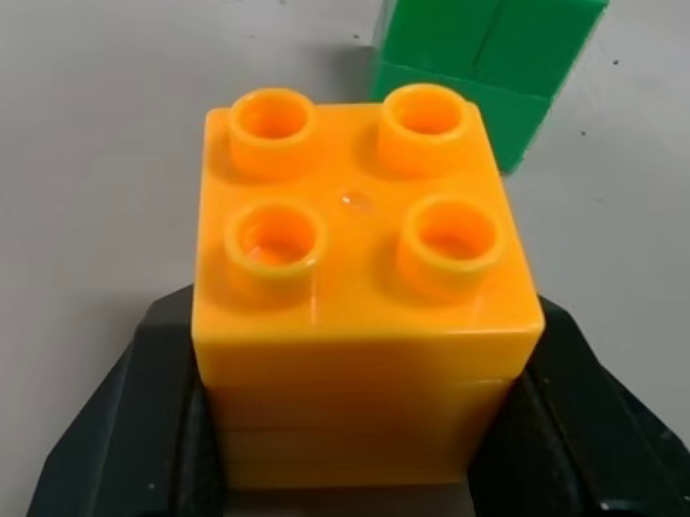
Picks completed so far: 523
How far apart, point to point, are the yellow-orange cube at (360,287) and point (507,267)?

0.015 m

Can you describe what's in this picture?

A gripper with dark fingers is around a yellow-orange toy building block with four round studs, with a green block behind it on a light grey surface.

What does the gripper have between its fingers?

A yellow-orange toy building block.

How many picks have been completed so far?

523 picks.

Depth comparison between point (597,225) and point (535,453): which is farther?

point (597,225)

